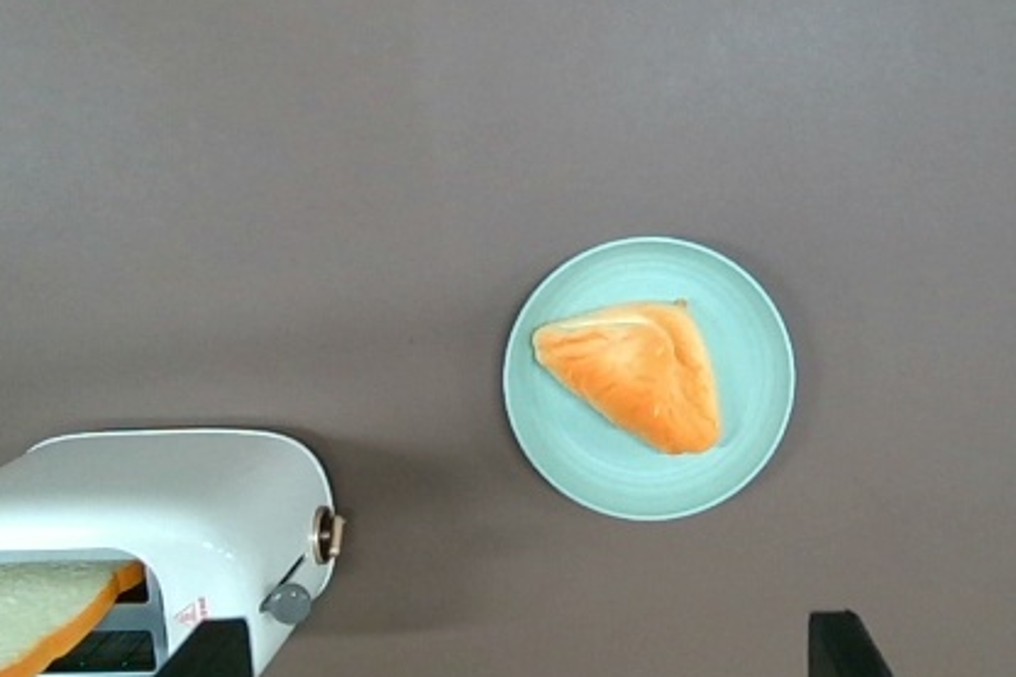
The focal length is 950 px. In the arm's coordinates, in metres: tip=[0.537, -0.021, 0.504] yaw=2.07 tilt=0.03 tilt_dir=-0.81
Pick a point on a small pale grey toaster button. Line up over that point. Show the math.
Small pale grey toaster button: pixel (291, 602)
Where the gripper would land: (612, 261)
Gap right in the picture ≈ -0.186 m
Gap up in the picture ≈ -0.180 m
Picture right, in the arm's axes = (cos(yaw), sin(yaw)) = (cos(2.07), sin(2.07)) = (-0.479, 0.878)
Picture up, in the arm's axes = (-sin(yaw), cos(yaw)) = (-0.878, -0.479)
Move = gap right × picture right + gap up × picture up = -0.186 × (-0.479, 0.878) + (-0.180) × (-0.878, -0.479) = (0.247, -0.077) m
Target = tip + move = (0.537, -0.021) + (0.247, -0.077) = (0.784, -0.098) m
Distance to move = √(0.247² + (-0.077)²) = 0.259 m
Lined up before the move (within 0.02 m)? 0.259 ≥ 0.02, so no
